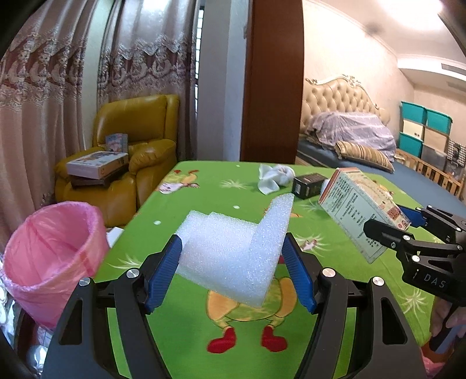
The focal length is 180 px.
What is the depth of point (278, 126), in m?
0.761
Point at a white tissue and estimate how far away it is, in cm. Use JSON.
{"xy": [280, 175], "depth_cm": 40.3}
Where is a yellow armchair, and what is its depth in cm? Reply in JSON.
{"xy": [149, 119], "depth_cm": 126.7}
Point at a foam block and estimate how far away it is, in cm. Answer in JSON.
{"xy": [230, 255], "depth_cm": 9.9}
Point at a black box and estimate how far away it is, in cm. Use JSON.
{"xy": [306, 186], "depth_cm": 34.9}
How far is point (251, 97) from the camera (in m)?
0.686
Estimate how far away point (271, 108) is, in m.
0.719
